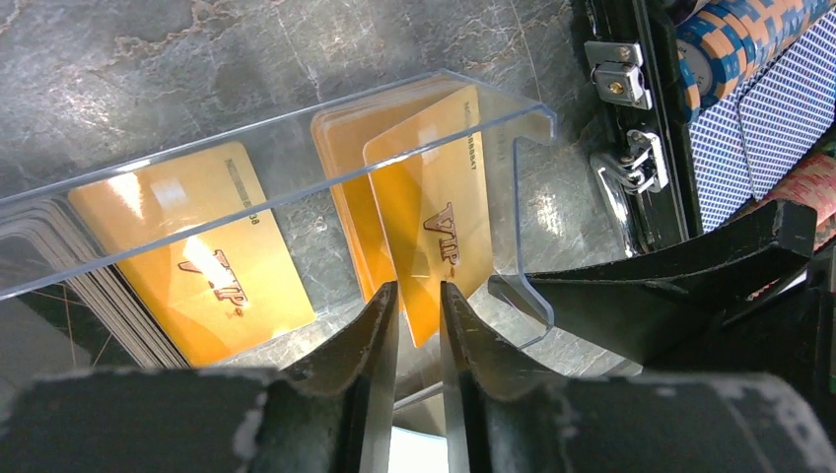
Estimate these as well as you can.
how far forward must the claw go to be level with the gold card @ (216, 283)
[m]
0.011 m
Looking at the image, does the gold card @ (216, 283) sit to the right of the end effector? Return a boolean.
false
